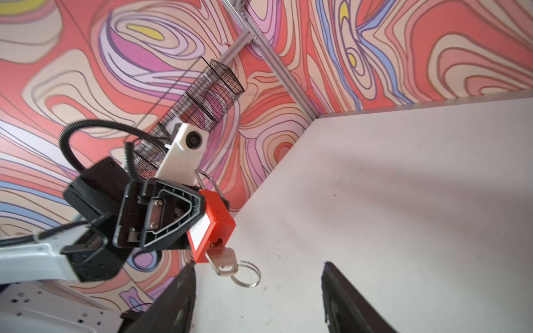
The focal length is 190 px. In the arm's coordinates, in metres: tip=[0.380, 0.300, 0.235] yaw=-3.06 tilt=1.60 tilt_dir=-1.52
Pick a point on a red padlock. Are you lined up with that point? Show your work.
Red padlock: pixel (212, 225)
Spot straight below the gripper: below the picture
Error right in the picture ~ -0.032 m
Error up in the picture ~ 0.048 m
Picture right, in the arm's axes = (cos(yaw), sin(yaw)) = (cos(-3.06), sin(-3.06)) = (-0.997, -0.082)
Picture up, in the arm's axes = (-sin(yaw), cos(yaw)) = (0.082, -0.997)
Move = error right * picture right + error up * picture up = -0.032 * (-0.997, -0.082) + 0.048 * (0.082, -0.997) = (0.036, -0.045) m
New position = tip + move = (0.380, 0.300) + (0.036, -0.045) = (0.416, 0.255) m
Length of the move = sqrt(0.036**2 + (-0.045)**2) = 0.058 m
Lined up (within 0.02 m)? 0.058 >= 0.02, so no
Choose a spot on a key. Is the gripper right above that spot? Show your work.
Key: pixel (224, 260)
Spot straight below the gripper: below the picture
Error right in the picture ~ -0.037 m
Error up in the picture ~ 0.033 m
Picture right, in the arm's axes = (cos(yaw), sin(yaw)) = (cos(-3.06), sin(-3.06)) = (-0.997, -0.082)
Picture up, in the arm's axes = (-sin(yaw), cos(yaw)) = (0.082, -0.997)
Move = error right * picture right + error up * picture up = -0.037 * (-0.997, -0.082) + 0.033 * (0.082, -0.997) = (0.040, -0.030) m
New position = tip + move = (0.380, 0.300) + (0.040, -0.030) = (0.420, 0.270) m
Length of the move = sqrt(0.040**2 + (-0.030)**2) = 0.050 m
Lined up (within 0.02 m)? 0.050 >= 0.02, so no
